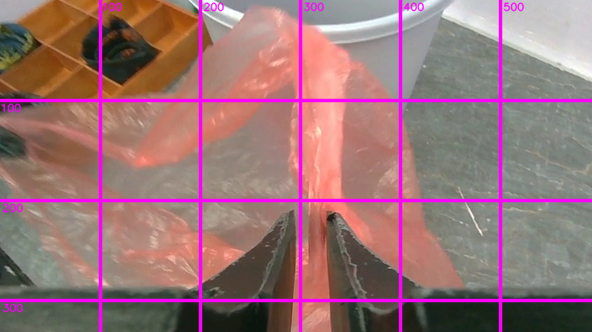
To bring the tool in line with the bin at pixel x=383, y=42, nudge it right.
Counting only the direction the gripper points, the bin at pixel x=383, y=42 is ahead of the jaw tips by 0.162 m.
